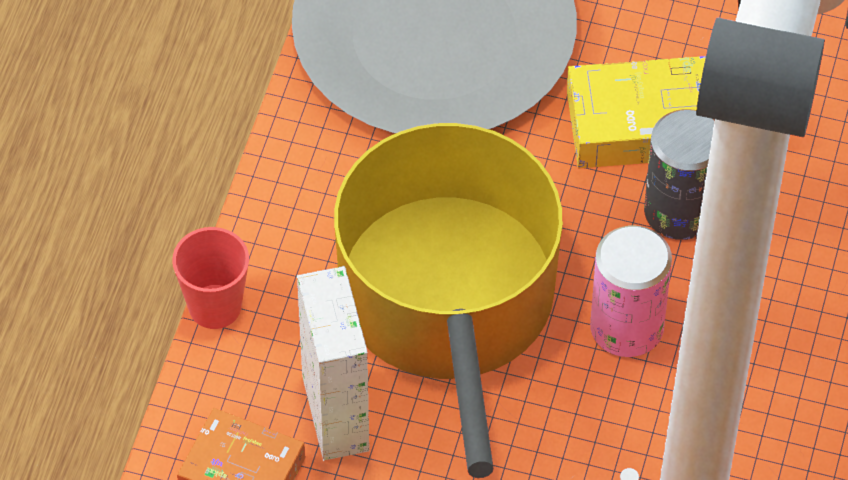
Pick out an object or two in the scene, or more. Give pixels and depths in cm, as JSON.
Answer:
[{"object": "pot", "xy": [450, 258], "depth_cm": 314.8}, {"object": "cup", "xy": [212, 275], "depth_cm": 312.2}]

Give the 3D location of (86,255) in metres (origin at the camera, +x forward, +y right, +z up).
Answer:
(4.033, -0.392, -0.018)

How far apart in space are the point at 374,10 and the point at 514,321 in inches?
16.22

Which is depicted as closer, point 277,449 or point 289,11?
point 277,449

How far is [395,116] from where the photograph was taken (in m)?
3.22

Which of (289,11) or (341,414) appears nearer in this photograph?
(341,414)

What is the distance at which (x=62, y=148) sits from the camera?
411.4 cm

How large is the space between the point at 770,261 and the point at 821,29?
268 mm

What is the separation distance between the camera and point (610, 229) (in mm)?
3171

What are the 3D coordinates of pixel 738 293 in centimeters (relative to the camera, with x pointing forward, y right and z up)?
(250.2, 22.7, -3.9)

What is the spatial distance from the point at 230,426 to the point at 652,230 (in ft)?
1.33

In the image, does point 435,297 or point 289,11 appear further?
point 289,11

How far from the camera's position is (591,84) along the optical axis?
10.522ft

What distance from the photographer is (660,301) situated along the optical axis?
3033 mm

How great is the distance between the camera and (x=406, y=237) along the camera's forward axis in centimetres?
316.0

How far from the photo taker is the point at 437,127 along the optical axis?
309.4 centimetres

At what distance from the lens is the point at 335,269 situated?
115.97 inches

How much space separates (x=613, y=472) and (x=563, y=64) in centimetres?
42.3
